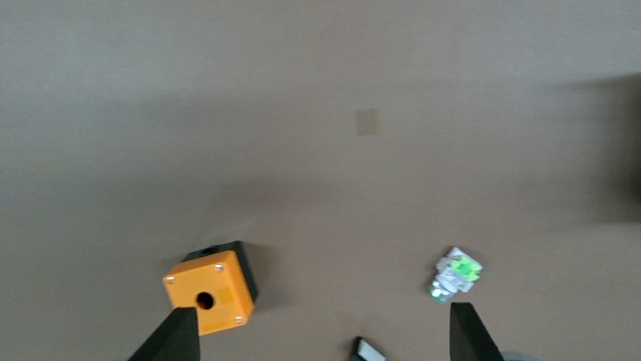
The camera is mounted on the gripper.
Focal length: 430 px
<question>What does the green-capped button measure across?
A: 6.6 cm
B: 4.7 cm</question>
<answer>B</answer>
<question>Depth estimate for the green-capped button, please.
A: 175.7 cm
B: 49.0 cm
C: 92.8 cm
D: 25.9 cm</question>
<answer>B</answer>
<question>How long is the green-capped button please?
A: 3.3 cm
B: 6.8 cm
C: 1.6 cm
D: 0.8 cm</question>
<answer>B</answer>
